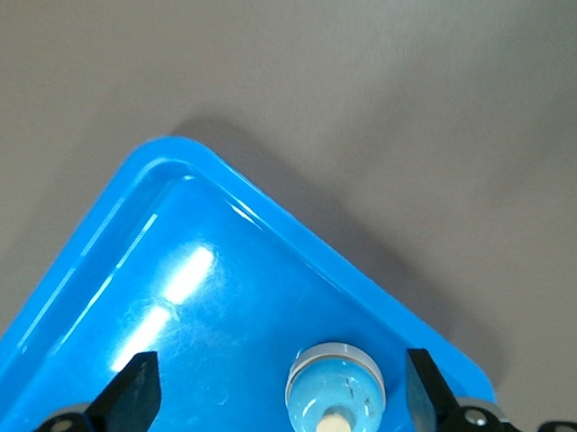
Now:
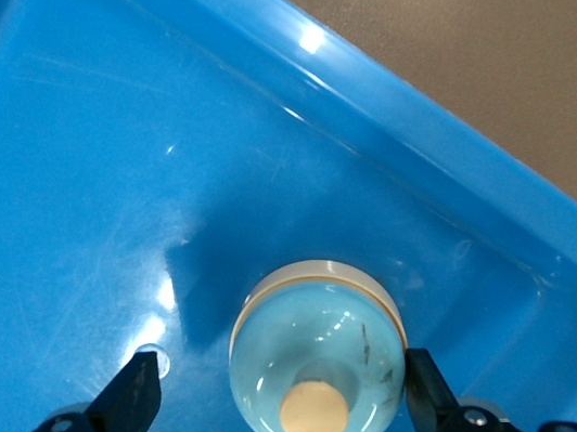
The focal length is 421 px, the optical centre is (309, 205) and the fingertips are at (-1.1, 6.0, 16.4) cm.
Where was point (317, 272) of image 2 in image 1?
[338, 352]
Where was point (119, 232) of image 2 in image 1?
[217, 324]
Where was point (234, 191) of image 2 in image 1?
[286, 309]
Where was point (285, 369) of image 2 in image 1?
[319, 406]
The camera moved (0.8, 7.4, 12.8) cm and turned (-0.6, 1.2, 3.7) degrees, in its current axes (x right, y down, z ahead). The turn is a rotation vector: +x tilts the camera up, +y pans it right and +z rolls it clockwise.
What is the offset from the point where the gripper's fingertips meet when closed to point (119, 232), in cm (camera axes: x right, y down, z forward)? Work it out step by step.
In image 1: (217, 324)
Lens distortion: small
Corrected for the turn = (217, 324) rotated by (0.6, -1.2, -3.7) degrees = (216, 326)
Parallax in x = 216 − 119 = 97 px
Pixels from centre = 216 − 309 = -93 px
Depth = (focal length × move right − pixels from centre × move ahead) / parallax = (421 × 0.8 − (-93) × 12.8) / 97 = (336.8 − (-1190.4)) / 97 = 1527.2 / 97 = 15.7 cm
Right of the camera = (x − centre x) × depth / focal length = (119 − 309) × 15.7 / 421 = -7.1 cm
Down from the camera = (y − centre y) × depth / focal length = (232 − 205) × 15.7 / 421 = 1.0 cm
Offset = (right, down, depth) − fingertips = (-7.1, 1.0, 15.7) − (-1.1, 6.0, 16.4) = (-6.0, -5.0, -0.7) cm
Between the fingers? no
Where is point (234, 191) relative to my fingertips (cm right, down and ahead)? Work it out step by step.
In image 1: (286, 309)
Lens distortion: small
Corrected for the turn = (286, 309) rotated by (0.6, -1.2, -3.7) degrees = (284, 306)
Parallax in y = 306 − 191 = 115 px
Pixels from centre = 306 − 205 = 101 px
Depth = (focal length × move down − pixels from centre × move ahead) / parallax = (421 × 7.4 − 101 × 12.8) / 115 = (3115.4 − 1292.8) / 115 = 1822.6 / 115 = 15.8 cm
Right of the camera = (x − centre x) × depth / focal length = (234 − 309) × 15.8 / 421 = -2.8 cm
Down from the camera = (y − centre y) × depth / focal length = (191 − 205) × 15.8 / 421 = -0.5 cm
Offset = (right, down, depth) − fingertips = (-2.8, -0.5, 15.8) − (-1.1, 6.0, 16.4) = (-1.7, -6.5, -0.6) cm
Between the fingers? no
